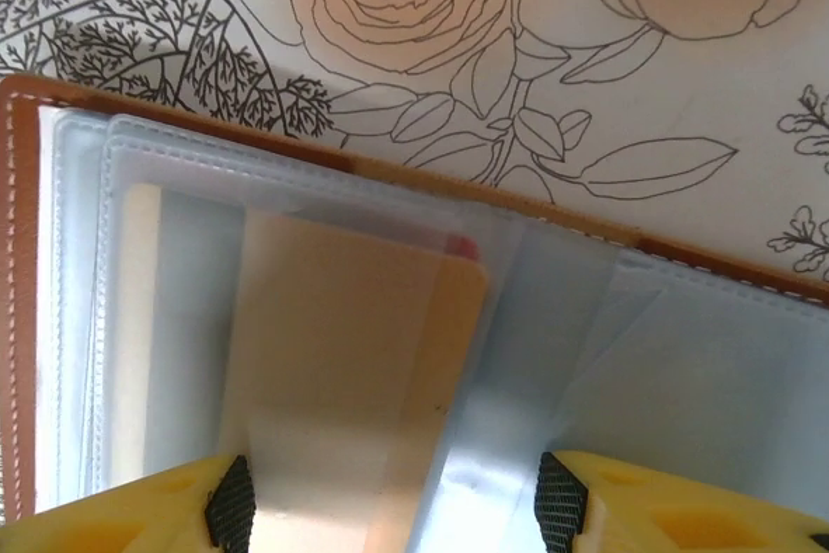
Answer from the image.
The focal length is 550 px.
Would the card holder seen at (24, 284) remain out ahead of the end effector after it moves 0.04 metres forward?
No
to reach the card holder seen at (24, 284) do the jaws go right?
No
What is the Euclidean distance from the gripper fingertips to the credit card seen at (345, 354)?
roughly 2.5 centimetres
